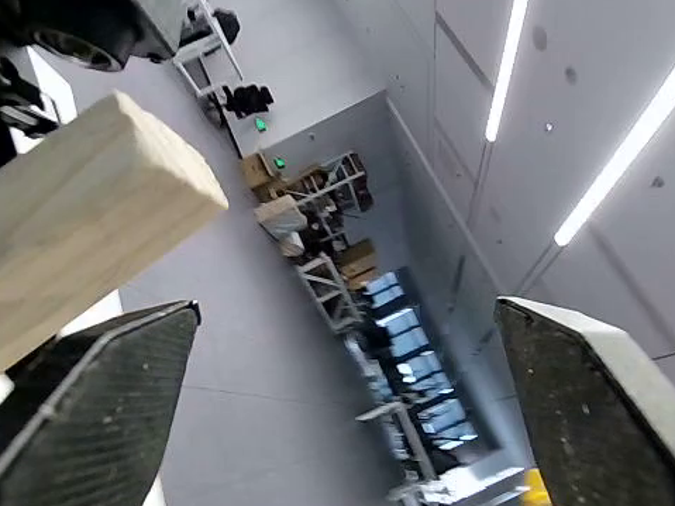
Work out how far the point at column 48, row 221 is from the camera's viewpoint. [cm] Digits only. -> 10.7
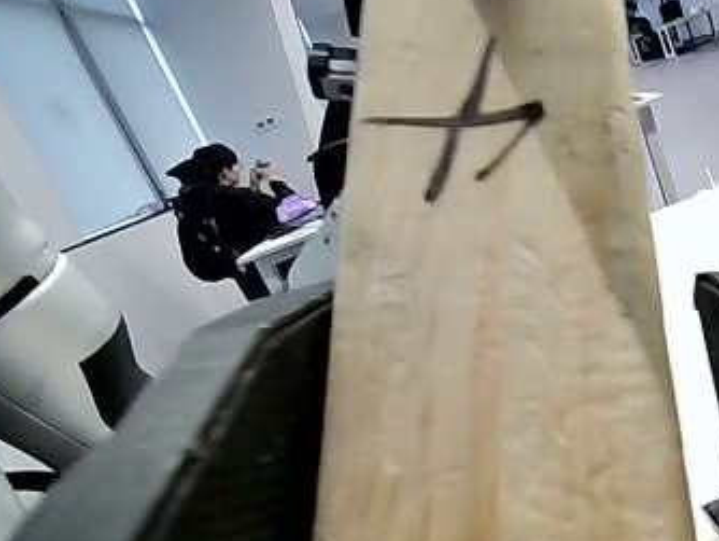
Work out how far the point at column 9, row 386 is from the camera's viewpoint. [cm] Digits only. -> 36.4
